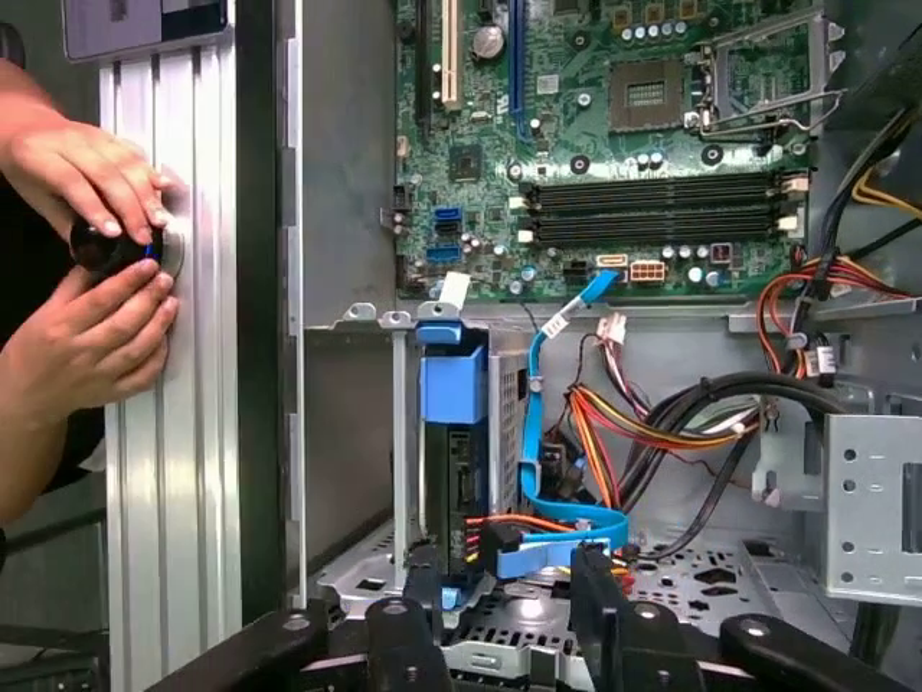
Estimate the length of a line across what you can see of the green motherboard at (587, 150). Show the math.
True size ~ 24.5 cm
Edge pixels: (396, 150), (811, 150)
Size in pixels = 811 - 396 = 415 px
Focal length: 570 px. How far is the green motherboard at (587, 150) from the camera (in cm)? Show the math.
Depth = focal length * true size / size in pixels = 570 * 24.5 / 415 = 33.7 cm
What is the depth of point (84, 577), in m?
1.426
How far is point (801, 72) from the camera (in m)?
0.311
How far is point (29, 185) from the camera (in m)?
0.414
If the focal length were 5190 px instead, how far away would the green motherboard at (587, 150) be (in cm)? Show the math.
Depth = focal length * true size / size in pixels = 5190 * 24.5 / 415 = 306.4 cm
